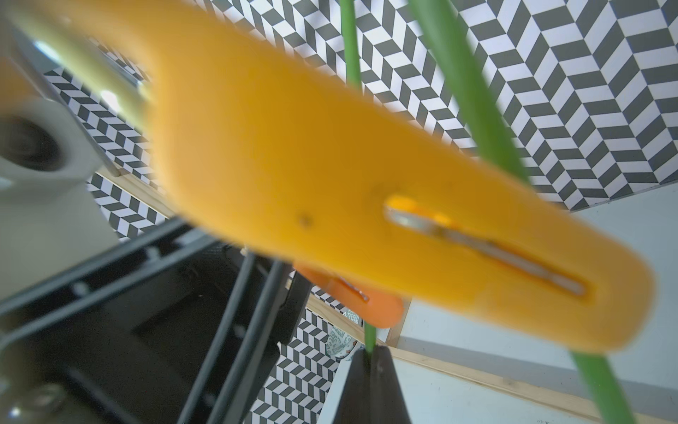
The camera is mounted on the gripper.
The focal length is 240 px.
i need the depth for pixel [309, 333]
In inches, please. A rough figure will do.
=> Around 27 inches
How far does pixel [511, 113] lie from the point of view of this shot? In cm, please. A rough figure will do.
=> Around 31 centimeters
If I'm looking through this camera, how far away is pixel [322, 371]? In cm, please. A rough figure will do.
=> Around 67 centimeters
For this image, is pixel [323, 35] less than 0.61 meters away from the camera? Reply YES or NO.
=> YES
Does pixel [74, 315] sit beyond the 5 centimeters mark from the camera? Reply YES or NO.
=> YES
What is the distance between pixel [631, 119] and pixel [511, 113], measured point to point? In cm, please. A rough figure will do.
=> Around 12 centimeters
